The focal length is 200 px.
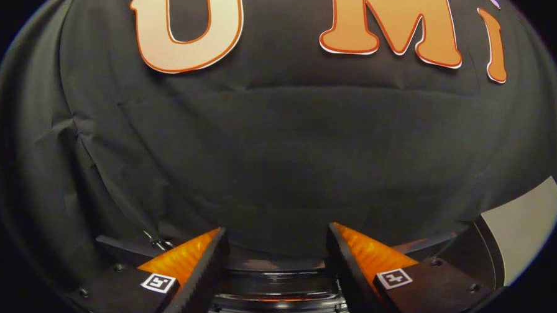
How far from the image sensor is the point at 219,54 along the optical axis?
0.354 metres

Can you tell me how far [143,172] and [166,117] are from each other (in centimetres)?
25.0

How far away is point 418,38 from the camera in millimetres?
277

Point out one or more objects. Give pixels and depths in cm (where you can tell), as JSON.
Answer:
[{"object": "black cloth wall", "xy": [272, 157], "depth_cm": 48.1}, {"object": "washing machine", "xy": [278, 299]}]

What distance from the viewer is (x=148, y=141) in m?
0.492

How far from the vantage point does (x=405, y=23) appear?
0.852 ft

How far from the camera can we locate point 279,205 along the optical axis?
0.562 m

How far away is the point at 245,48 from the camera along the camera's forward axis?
0.345 meters

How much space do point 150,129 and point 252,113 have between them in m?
0.306

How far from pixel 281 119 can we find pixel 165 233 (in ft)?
2.203

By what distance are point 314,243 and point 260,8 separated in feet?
2.646

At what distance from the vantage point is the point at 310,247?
0.668m

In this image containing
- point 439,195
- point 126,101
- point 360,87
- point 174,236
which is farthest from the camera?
point 174,236

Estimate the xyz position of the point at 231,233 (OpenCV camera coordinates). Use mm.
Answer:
(-168, 320, 663)

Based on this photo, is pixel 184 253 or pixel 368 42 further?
pixel 368 42

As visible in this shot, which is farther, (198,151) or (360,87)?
(198,151)

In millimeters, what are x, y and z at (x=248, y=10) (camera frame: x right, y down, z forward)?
(-61, -335, 293)

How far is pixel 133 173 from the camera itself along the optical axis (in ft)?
1.736
